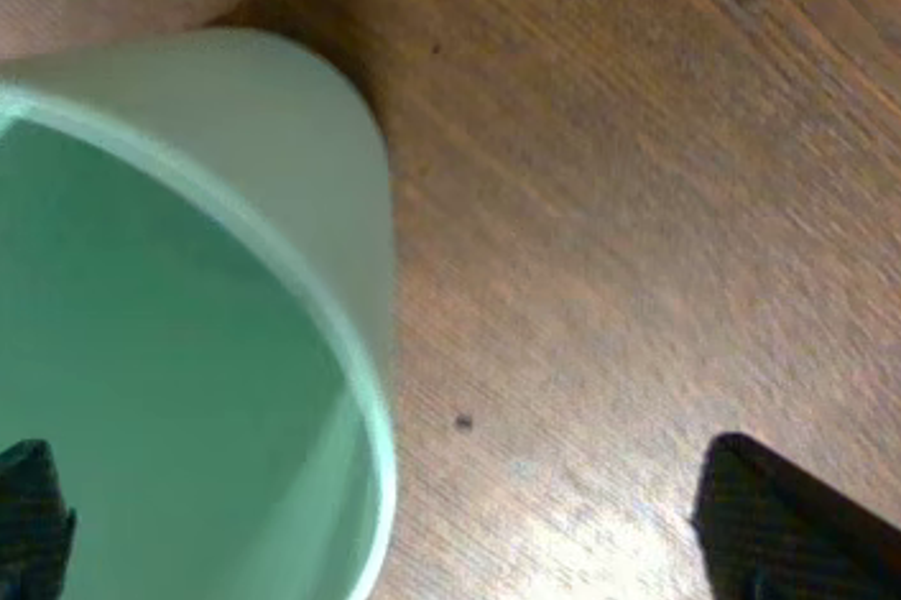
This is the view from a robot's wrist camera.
For the pale green cup at pixel 57,315, what's the left/right correction for the gripper? Measured sideways from the fingers, the position of the pale green cup at pixel 57,315 is 2.2 inches to the left.
How far should the end effector advance along its axis to be level with the pale green cup at pixel 57,315? The forward offset of the pale green cup at pixel 57,315 from the gripper's fingertips along the gripper's pointing direction is 1.8 inches.
